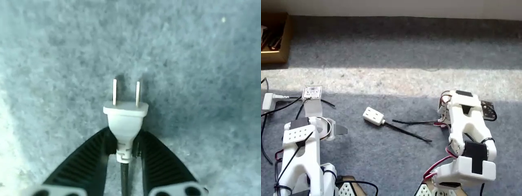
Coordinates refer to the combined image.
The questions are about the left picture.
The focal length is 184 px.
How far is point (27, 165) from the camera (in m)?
0.14
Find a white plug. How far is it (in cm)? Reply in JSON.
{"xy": [125, 119], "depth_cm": 10.6}
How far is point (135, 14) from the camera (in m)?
0.09
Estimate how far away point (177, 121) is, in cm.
11.6
